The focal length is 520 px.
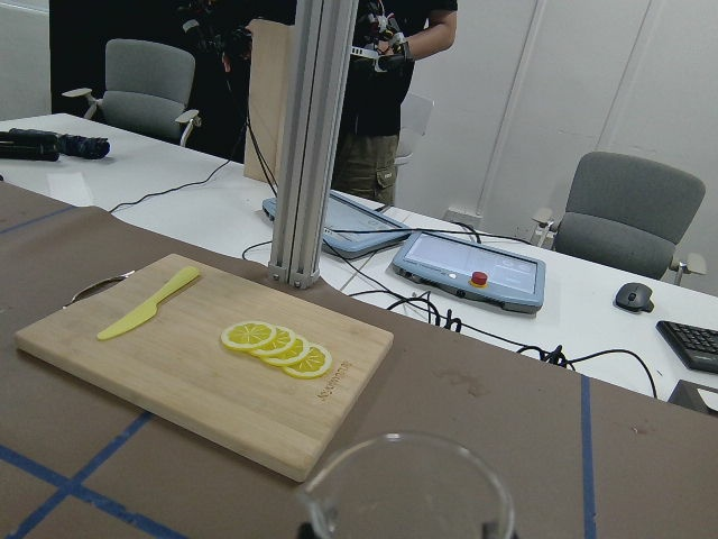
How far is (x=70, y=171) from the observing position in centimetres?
123.2

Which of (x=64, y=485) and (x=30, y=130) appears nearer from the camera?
(x=64, y=485)

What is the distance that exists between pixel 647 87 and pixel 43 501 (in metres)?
2.443

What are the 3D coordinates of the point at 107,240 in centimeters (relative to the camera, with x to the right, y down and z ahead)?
(-36.7, -3.9, 75.2)

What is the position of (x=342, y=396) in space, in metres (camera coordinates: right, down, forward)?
(-0.017, 0.127, 0.512)

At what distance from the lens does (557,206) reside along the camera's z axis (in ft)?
8.045

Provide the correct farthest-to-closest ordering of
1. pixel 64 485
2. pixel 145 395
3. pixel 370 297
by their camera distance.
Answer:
1. pixel 370 297
2. pixel 145 395
3. pixel 64 485

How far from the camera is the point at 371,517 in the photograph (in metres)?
0.414

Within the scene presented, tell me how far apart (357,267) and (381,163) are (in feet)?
2.482

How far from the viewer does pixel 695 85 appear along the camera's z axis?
2088 mm

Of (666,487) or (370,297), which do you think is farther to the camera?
(370,297)

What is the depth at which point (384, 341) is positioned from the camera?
1.999ft

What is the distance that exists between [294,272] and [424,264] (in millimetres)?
397

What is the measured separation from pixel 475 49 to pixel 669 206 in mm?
1046

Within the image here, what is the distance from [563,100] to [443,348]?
1.975m

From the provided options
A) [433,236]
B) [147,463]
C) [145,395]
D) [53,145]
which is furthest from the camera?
[53,145]

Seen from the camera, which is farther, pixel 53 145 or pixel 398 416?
pixel 53 145

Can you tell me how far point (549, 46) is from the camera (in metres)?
2.196

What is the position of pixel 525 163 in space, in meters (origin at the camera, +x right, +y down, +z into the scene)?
(0.770, -0.486, 2.418)

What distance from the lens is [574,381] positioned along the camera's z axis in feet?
2.082

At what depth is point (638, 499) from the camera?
0.481m

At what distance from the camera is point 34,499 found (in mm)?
384

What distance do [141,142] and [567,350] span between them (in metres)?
1.299
